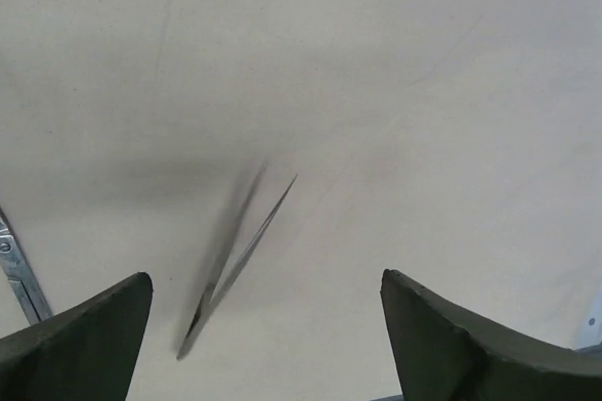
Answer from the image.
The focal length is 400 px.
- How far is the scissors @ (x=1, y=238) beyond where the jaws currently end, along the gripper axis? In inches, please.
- 1.4 in
